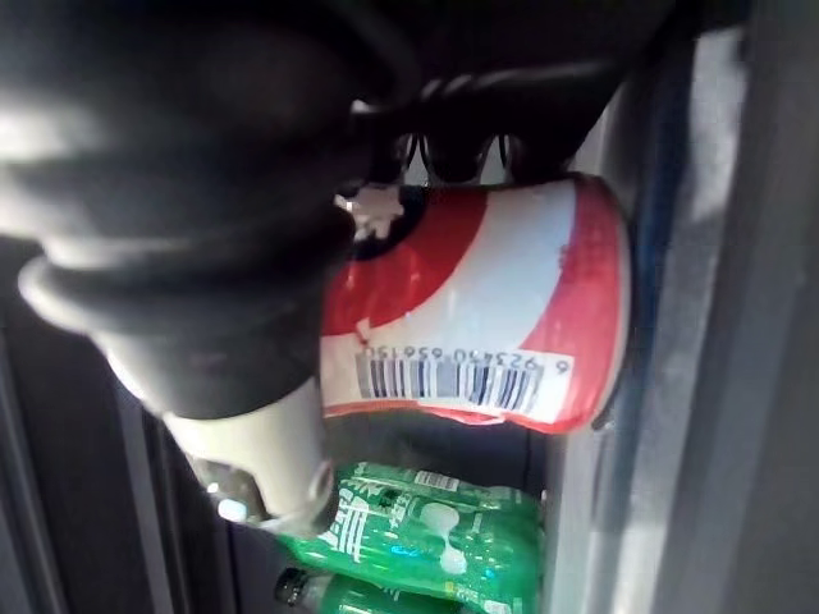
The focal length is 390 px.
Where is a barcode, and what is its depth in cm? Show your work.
Pixel: (507, 389)
Opposite edges: (357, 376), (536, 389)
Size in the image = √((536 - 357)² + (389 - 376)²) = 179 px
Physical size ≈ 3.9 cm
Depth = focal length · physical size / size in the image = 390 · 3.9 / 179 = 8.5 cm
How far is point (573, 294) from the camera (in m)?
0.079
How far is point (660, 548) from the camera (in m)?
0.072
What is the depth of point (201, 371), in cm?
6.2
